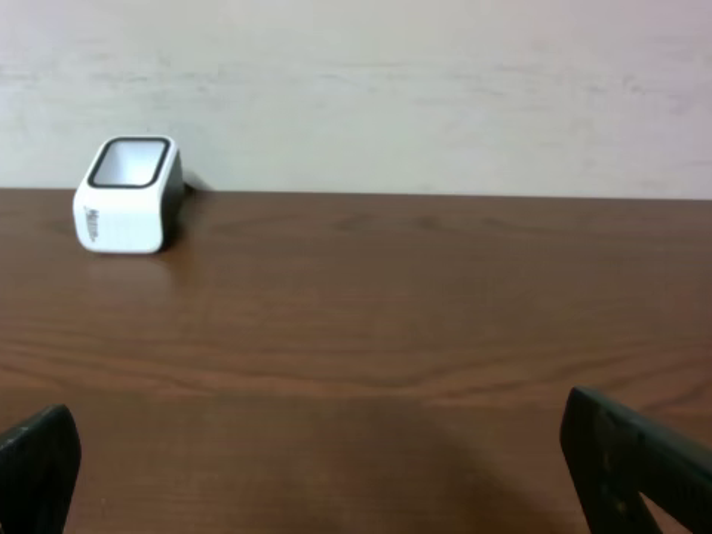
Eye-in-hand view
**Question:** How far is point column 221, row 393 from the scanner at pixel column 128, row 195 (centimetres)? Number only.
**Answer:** 23.4

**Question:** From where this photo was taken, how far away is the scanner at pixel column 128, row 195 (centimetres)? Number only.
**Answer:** 43.9

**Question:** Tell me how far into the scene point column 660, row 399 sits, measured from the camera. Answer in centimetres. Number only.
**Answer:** 33.5

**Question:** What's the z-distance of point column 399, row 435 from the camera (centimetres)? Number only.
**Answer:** 29.7

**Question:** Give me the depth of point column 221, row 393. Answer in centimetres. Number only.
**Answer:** 31.7

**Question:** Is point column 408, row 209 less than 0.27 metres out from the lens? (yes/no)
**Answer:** No.

